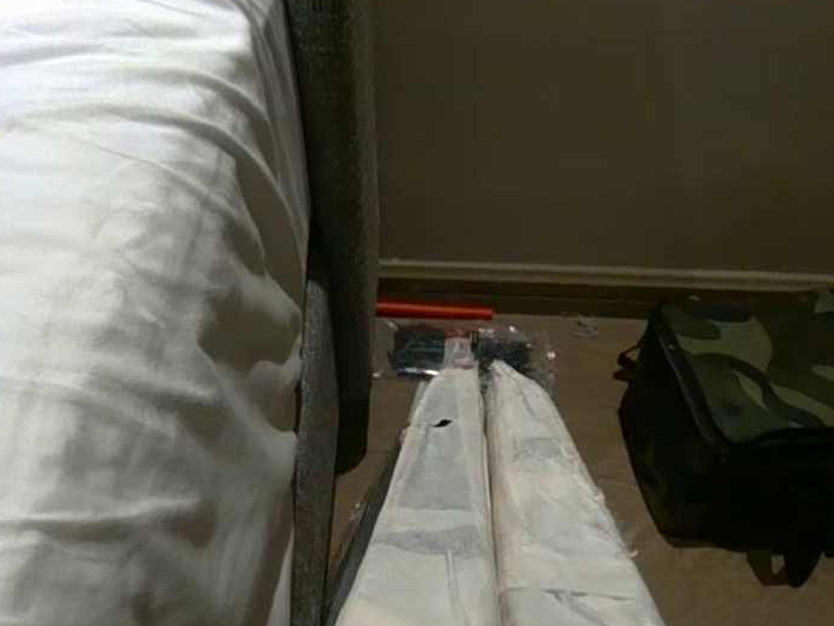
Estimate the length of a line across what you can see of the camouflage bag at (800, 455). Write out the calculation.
Physical span ≈ 28.1 cm
Edges: (782, 554), (833, 288)
Span in pixels = √((833 - 782)² + (554 - 288)²) = 271 px
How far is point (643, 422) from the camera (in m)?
0.842
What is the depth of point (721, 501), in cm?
76.4
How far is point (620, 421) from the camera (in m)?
0.908
